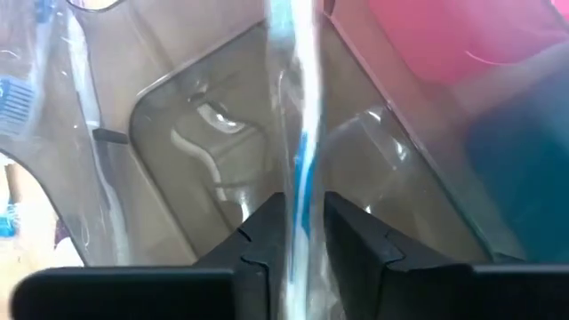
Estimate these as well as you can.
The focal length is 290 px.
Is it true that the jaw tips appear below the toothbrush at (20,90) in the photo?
yes

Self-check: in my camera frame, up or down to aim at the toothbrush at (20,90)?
up

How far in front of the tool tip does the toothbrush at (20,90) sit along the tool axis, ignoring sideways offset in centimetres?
around 5.5 cm

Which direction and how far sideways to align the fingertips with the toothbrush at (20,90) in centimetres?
left 14.7 cm

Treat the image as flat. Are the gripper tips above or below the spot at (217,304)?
above

